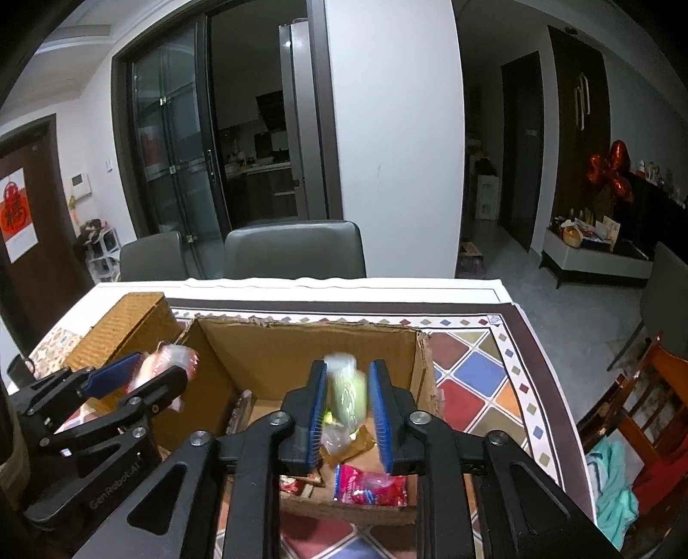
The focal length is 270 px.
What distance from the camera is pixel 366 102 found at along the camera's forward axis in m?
0.945

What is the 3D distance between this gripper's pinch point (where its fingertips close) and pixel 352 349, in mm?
110

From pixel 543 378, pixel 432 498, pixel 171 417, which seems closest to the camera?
pixel 432 498

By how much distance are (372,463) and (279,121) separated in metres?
3.704

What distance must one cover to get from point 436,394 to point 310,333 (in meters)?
0.122

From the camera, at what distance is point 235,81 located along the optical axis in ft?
7.880

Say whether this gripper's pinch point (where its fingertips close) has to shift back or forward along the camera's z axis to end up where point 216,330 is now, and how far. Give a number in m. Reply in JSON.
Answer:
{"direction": "forward", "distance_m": 0.124}

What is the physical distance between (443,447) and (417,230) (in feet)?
4.273

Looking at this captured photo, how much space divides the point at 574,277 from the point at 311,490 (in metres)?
2.526

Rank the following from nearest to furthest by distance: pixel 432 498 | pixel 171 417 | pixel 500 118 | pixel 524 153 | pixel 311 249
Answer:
pixel 432 498
pixel 171 417
pixel 311 249
pixel 524 153
pixel 500 118

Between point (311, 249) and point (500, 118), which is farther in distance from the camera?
point (500, 118)

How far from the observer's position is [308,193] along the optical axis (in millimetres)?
1449

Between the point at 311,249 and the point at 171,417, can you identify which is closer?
the point at 171,417

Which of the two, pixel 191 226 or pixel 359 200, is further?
pixel 191 226

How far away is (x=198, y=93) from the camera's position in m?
0.988

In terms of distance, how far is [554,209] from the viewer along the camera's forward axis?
1665 millimetres

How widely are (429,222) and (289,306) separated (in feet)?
3.164

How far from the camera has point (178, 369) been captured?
0.136 metres

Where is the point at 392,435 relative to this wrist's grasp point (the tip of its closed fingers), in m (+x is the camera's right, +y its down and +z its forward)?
(0.012, 0.005, -0.058)

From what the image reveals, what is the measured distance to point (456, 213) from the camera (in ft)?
3.903

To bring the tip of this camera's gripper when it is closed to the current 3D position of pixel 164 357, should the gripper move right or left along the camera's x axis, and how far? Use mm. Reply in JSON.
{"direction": "left", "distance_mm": 119}

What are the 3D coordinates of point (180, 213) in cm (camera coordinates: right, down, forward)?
(-112.4, -55.1, 146.4)

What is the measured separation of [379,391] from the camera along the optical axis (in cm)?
9.4

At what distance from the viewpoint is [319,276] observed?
0.625 m

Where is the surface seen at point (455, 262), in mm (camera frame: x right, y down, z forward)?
(575, -179, 1336)

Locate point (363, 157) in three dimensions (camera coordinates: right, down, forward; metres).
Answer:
(0.074, -0.634, 1.095)

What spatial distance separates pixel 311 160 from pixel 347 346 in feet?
4.396
